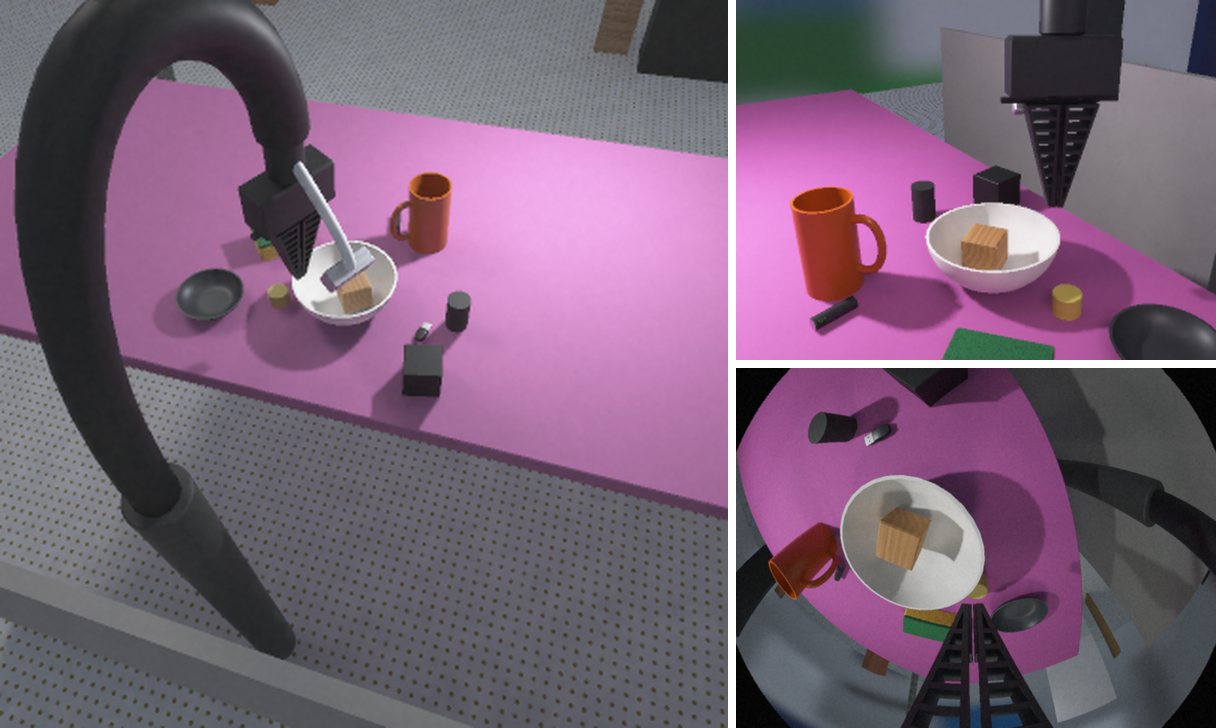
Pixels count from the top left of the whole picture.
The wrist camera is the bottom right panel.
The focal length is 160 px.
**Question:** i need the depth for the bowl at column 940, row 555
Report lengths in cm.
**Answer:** The camera is 20.0 cm from the bowl at column 940, row 555.

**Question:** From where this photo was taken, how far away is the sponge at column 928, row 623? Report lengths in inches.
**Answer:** Estimated at 9.2 in.

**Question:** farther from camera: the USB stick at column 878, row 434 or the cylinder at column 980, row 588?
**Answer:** The cylinder is farther.

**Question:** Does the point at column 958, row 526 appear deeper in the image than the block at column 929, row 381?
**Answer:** Yes.

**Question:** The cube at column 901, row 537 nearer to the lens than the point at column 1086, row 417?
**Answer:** Yes.

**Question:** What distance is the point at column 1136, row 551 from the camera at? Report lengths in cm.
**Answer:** About 36.9 cm from the camera.

